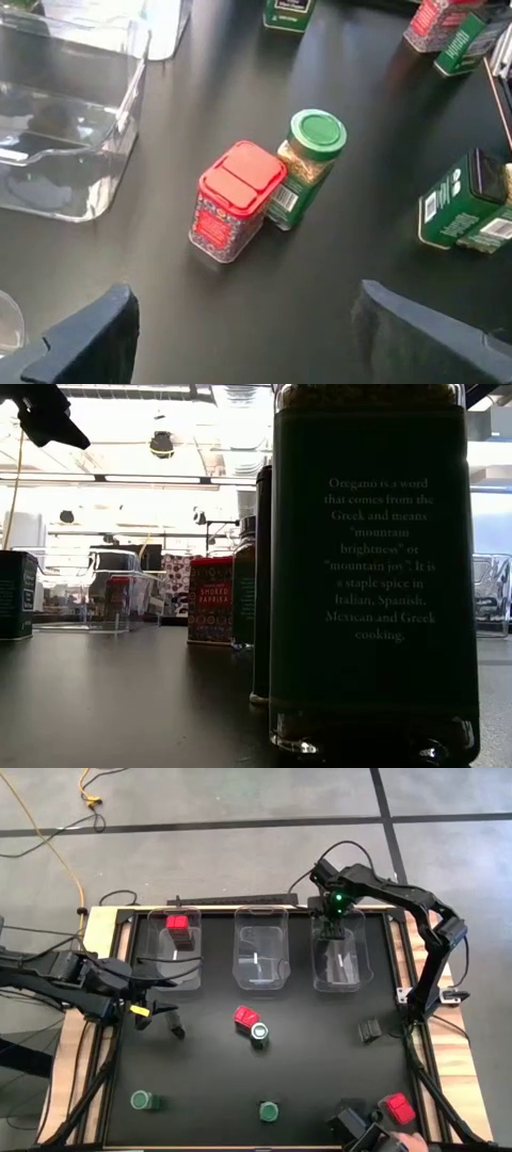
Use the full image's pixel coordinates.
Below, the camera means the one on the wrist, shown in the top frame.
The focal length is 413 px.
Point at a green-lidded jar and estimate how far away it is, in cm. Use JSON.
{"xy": [306, 166], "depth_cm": 31.5}
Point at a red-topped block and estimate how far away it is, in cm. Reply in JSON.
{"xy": [234, 197], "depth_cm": 29.3}
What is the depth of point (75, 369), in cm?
6.6
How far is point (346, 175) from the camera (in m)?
0.44
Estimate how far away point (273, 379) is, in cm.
31.7
